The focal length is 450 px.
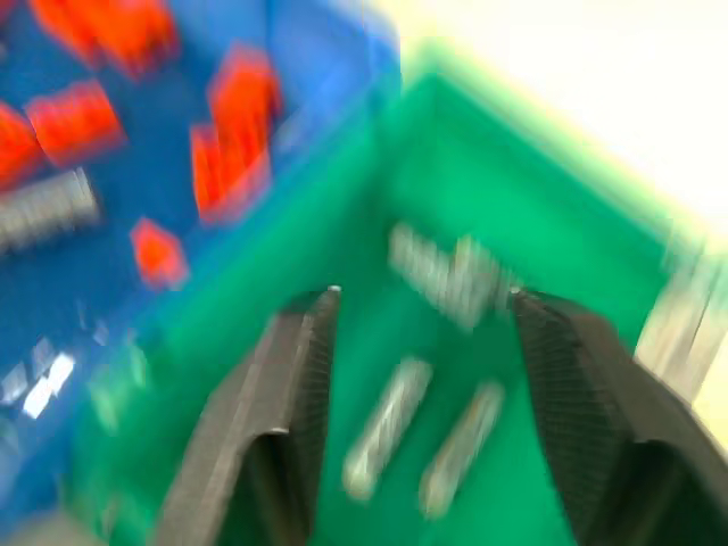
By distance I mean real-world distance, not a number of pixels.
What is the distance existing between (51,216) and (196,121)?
7.6cm

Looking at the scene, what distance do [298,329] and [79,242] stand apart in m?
0.165

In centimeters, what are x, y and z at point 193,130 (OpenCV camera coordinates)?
(-7.8, -6.8, 21.3)

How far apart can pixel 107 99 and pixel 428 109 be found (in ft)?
0.508

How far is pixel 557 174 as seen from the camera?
0.161m

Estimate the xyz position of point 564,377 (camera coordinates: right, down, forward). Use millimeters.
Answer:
(34, 17, 73)

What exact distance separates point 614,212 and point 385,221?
0.089 m

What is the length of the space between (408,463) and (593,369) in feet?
0.430

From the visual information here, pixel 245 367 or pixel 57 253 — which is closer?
pixel 245 367

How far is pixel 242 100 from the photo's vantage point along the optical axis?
0.212 m

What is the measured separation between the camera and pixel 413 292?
8.01 inches

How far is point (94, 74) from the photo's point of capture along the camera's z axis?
8.51 inches

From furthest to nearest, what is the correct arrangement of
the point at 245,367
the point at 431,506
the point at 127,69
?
the point at 127,69, the point at 431,506, the point at 245,367

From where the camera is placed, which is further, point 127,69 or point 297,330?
point 127,69

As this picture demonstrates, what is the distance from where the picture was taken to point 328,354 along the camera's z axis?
0.261ft

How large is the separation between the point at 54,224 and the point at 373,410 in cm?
15.7

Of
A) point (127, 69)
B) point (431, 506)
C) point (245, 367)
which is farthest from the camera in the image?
point (127, 69)

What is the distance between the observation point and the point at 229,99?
0.213 meters

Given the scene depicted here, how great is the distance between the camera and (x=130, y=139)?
0.209m

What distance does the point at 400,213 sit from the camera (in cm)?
19.8

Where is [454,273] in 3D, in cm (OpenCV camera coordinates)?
(4.3, 0.0, 20.0)

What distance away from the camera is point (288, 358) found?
67 millimetres

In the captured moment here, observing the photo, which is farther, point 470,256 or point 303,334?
point 470,256
